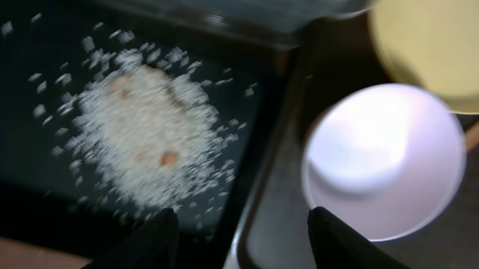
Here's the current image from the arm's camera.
Q1. Tell me the along-axis distance from the gripper's tips to the black tray near (45, 187).
A1. 10.1 centimetres.

Q2. Left or right: which way must the jaws travel to line up with the black tray near (45, 187)?
A2. Left.

Q3. What's the along-axis gap between the gripper tips and the bowl near (385, 160)?
A3. 12.0 centimetres.

Q4. I'm aiming for the bowl near (385, 160): left or right from here?
A4. Right.

